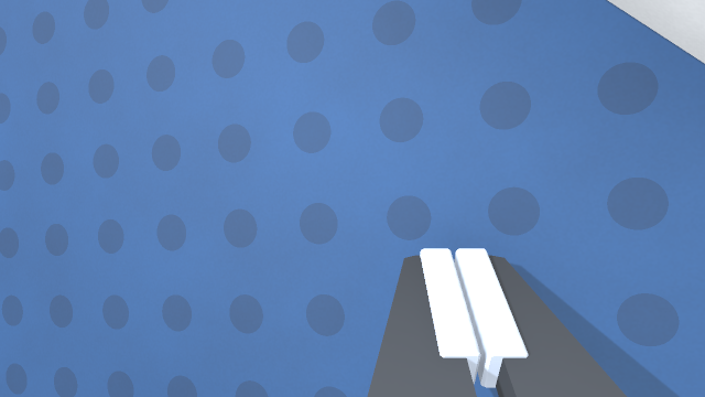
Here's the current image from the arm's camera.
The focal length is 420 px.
Sighting down the gripper, is the spot at (x=159, y=171) within 5 centimeters of that line? No
Sideways adjustment for the spot at (x=621, y=131)? Right by 3.5 centimeters
Exercise: find the lateral displacement from the fingertips to the spot at (x=566, y=206). Right by 2.5 centimeters
